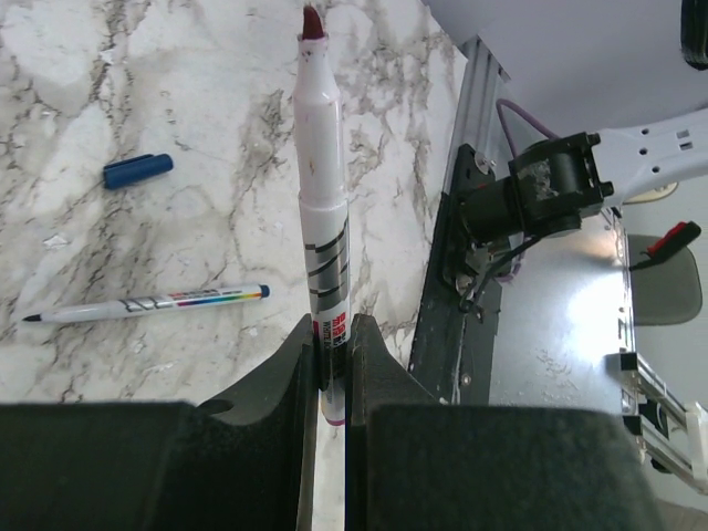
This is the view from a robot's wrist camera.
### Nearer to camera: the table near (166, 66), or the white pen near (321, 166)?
the white pen

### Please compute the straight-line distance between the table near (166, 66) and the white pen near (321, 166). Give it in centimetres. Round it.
27 centimetres

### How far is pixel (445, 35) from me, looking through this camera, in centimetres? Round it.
57 centimetres

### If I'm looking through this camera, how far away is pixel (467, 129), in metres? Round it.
0.55 metres

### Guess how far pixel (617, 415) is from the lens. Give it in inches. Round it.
27 inches

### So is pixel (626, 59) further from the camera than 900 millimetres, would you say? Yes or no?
no

